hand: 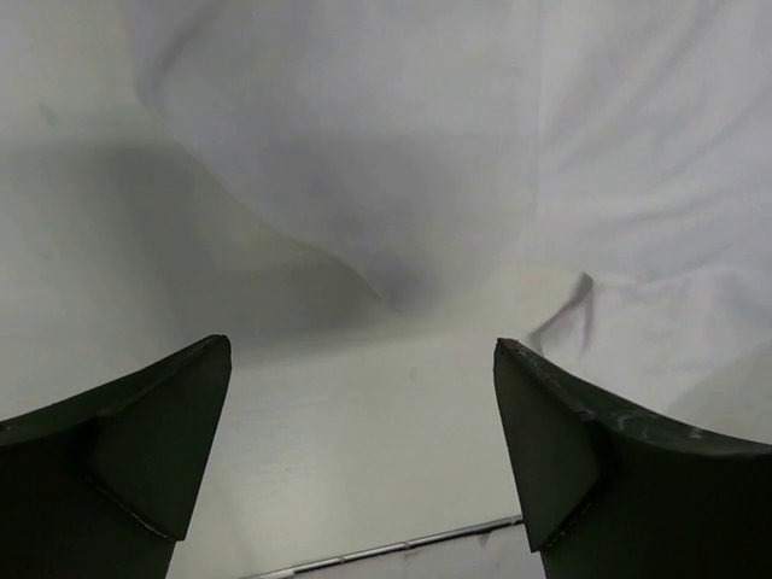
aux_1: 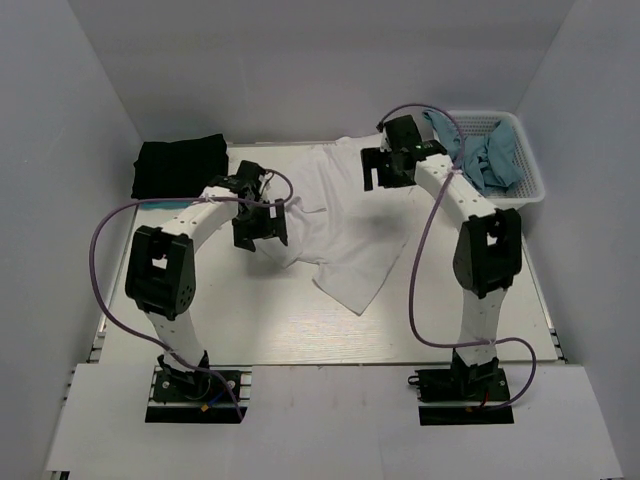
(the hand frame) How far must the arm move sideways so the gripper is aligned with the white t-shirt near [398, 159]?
13 mm to the right
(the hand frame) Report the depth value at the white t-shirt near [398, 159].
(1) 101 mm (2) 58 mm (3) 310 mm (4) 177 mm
4
